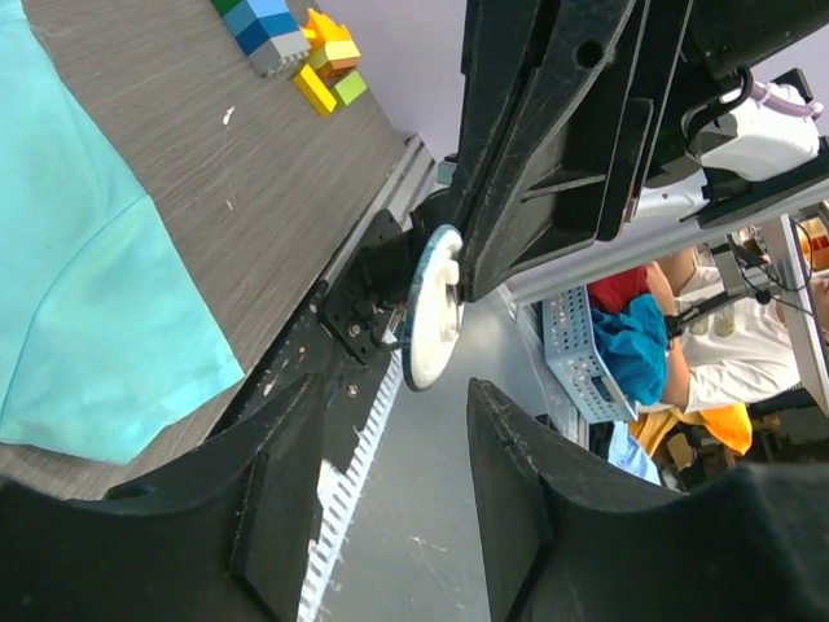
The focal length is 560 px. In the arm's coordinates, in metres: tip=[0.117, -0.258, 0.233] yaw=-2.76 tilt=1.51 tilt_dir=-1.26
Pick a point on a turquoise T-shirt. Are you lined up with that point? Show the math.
Turquoise T-shirt: pixel (38, 337)
Going straight down, the gripper lands at: (28, 514)
Gap right in the image ≈ -0.027 m
Gap up in the image ≈ 0.080 m
Image right, in the arm's axes = (cos(yaw), sin(yaw)) = (cos(-2.76), sin(-2.76)) = (-0.928, -0.372)
Image up, in the arm's axes = (-sin(yaw), cos(yaw)) = (0.372, -0.928)
Move = gap right × image right + gap up × image up = -0.027 × (-0.928, -0.372) + 0.080 × (0.372, -0.928) = (0.055, -0.064) m
Target = tip + move = (0.117, -0.258) + (0.055, -0.064) = (0.172, -0.322) m
Distance to move = √(0.055² + (-0.064)²) = 0.084 m
Lined up (within 0.02 m)? 0.084 ≥ 0.02, so no
